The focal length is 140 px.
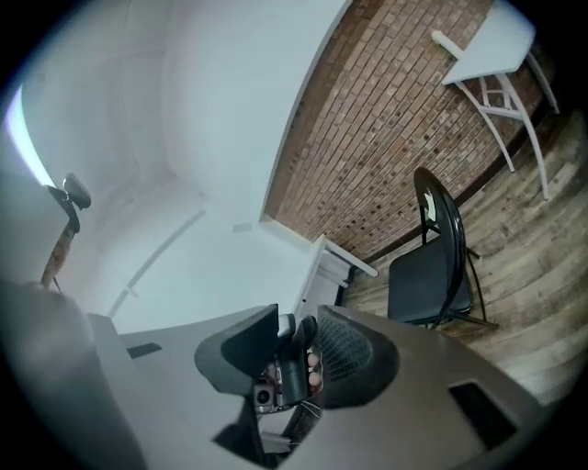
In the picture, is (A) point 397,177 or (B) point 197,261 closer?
(A) point 397,177

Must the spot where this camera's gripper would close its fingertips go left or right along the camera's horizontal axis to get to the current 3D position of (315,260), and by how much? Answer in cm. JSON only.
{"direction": "right", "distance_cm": 15.3}

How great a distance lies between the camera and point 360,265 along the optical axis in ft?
4.122

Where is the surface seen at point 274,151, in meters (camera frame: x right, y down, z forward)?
(-0.164, -0.612, 0.894)

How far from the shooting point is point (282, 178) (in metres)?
1.189

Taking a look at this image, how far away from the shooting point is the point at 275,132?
0.789 meters

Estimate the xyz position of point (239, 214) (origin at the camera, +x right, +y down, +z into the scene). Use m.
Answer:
(-0.691, -0.272, 1.573)

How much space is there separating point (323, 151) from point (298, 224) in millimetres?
816

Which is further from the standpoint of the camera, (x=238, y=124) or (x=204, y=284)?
(x=204, y=284)

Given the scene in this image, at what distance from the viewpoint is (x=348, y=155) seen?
33.34 inches

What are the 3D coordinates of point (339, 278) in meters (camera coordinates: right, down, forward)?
(0.511, 0.502, 1.592)

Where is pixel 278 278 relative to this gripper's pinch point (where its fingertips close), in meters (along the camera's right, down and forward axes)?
(-0.181, 0.378, 1.283)

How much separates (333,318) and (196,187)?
2135 millimetres

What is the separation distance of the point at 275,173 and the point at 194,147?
3.053 ft

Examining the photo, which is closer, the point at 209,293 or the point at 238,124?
the point at 238,124

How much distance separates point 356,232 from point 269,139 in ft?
3.623

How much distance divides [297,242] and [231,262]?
0.748 metres

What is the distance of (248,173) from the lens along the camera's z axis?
110.5 centimetres

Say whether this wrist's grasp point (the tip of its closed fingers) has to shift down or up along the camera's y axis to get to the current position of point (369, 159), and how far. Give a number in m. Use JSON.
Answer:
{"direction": "up", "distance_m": 0.582}

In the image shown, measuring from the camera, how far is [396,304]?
532 millimetres

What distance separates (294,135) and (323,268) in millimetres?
1360

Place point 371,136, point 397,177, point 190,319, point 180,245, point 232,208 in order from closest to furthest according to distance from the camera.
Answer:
point 371,136 < point 397,177 < point 190,319 < point 180,245 < point 232,208

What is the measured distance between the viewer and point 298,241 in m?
1.613

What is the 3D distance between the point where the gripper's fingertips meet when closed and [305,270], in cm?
101.3

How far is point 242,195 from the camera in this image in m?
1.327

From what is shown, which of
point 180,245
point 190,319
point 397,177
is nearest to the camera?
point 397,177

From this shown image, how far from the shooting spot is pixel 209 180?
53.49 inches
